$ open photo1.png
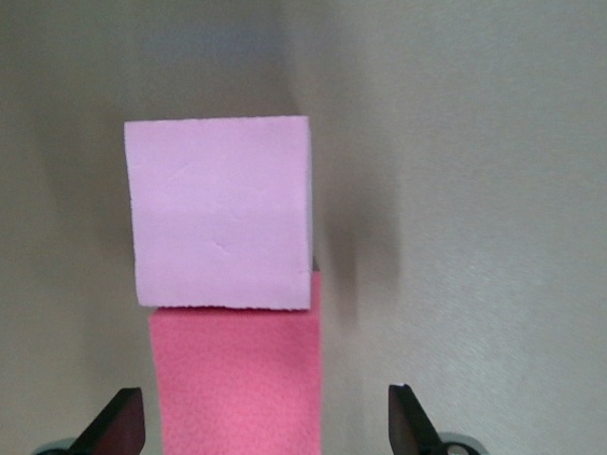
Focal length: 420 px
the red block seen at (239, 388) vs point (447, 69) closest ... red block seen at (239, 388)
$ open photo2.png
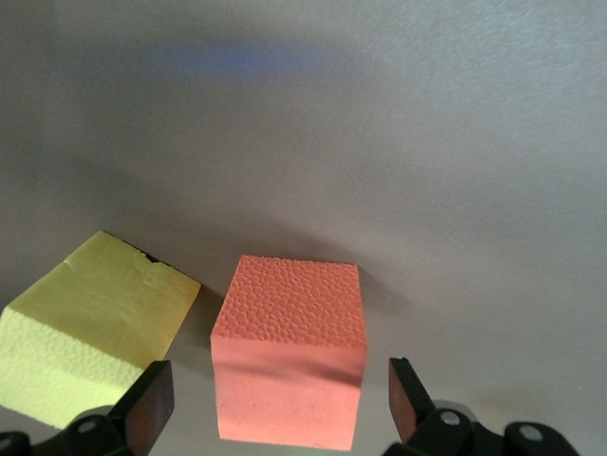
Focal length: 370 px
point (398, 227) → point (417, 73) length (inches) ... 2.7
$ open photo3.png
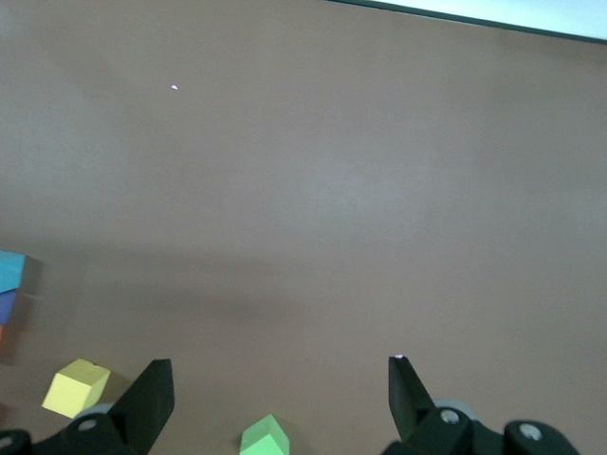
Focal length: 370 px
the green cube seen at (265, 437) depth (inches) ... 23.3
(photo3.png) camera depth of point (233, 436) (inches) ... 25.5
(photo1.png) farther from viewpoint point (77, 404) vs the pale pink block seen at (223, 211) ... point (77, 404)
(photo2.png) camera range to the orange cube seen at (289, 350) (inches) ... 5.3
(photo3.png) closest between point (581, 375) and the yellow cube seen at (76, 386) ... yellow cube seen at (76, 386)
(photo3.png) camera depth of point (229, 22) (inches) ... 24.3
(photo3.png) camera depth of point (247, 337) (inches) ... 25.2
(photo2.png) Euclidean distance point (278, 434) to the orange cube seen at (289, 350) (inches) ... 1.9
